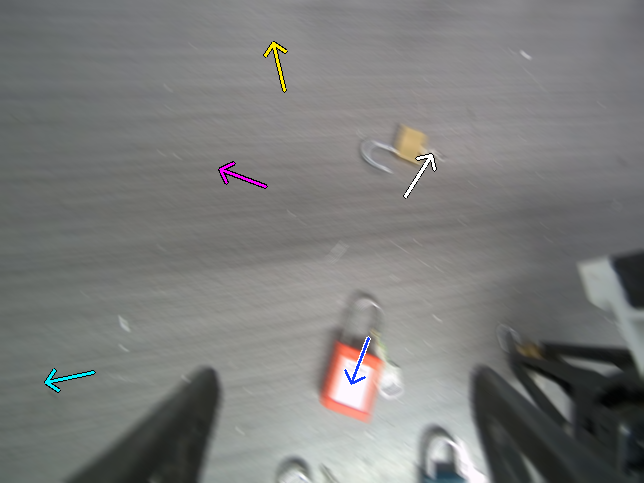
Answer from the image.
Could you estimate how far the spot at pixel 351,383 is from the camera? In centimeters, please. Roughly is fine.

22 cm

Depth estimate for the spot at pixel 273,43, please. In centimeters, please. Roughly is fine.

31 cm

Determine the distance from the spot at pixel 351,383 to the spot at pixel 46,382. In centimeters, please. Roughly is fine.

24 cm

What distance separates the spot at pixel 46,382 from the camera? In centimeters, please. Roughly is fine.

23 cm

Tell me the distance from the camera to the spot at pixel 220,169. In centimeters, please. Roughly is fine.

27 cm

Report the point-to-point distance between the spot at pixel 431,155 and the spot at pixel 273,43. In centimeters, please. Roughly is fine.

22 cm

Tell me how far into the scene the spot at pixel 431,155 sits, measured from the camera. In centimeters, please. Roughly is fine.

29 cm

